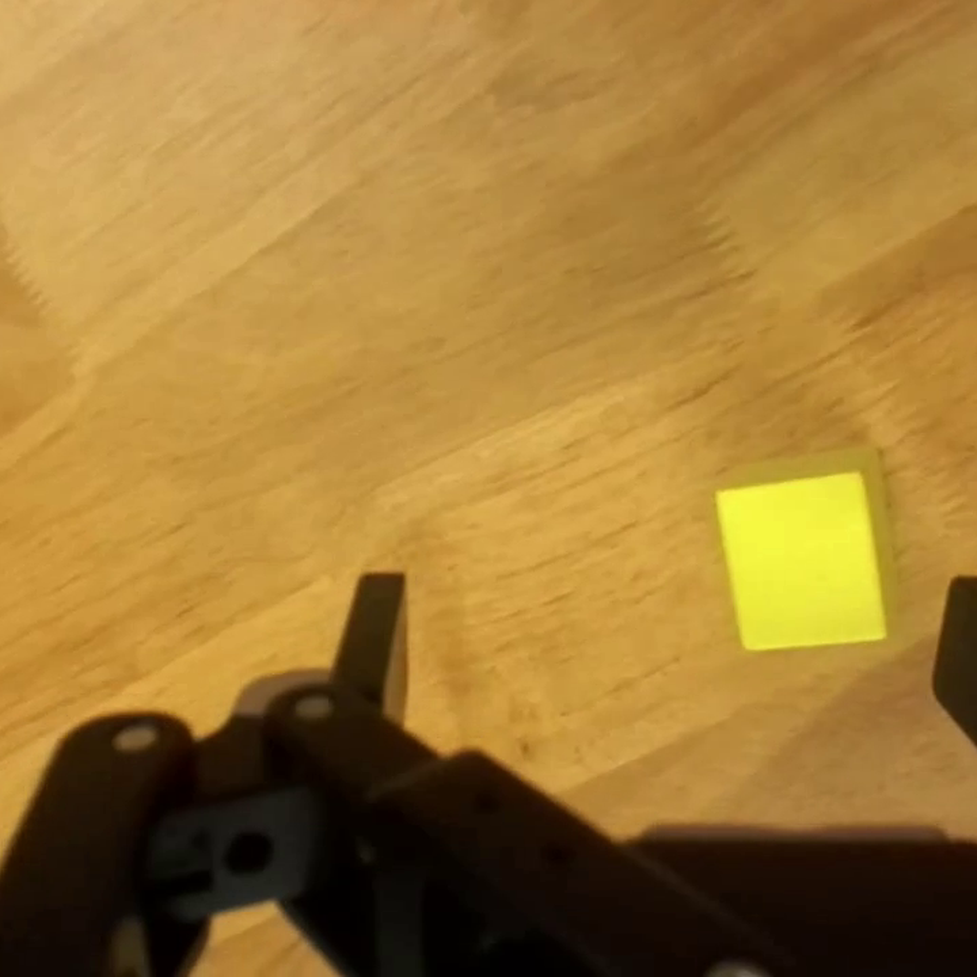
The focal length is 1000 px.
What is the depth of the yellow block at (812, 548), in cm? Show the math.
Physical span: about 3.0 cm
Edge pixels: (723, 557), (884, 542)
Span in the image = sqrt((884 - 723)^2 + (557 - 542)^2) = 162 px
Distance from the camera = focal length * physical span / span in the image = 1000 * 3.0 / 162 = 18.5 cm
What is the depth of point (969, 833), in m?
0.226
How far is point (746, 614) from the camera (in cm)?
19.8
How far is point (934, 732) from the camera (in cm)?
22.3
